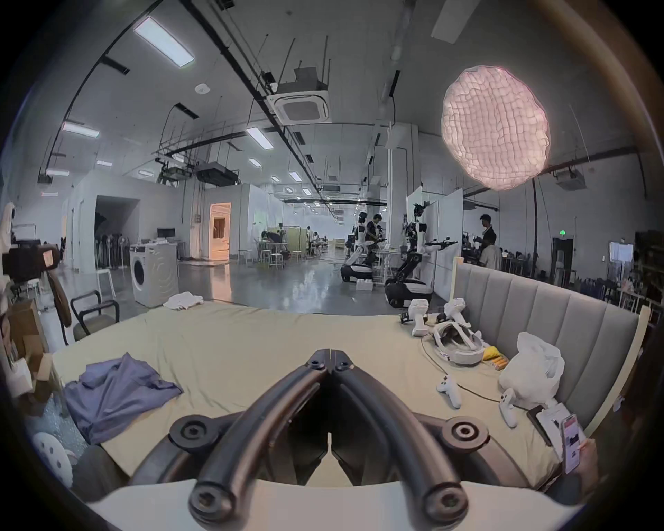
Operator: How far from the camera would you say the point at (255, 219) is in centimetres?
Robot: 698
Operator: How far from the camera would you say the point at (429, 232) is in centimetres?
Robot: 368
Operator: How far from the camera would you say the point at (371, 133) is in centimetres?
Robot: 609
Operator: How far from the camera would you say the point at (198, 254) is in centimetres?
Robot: 663
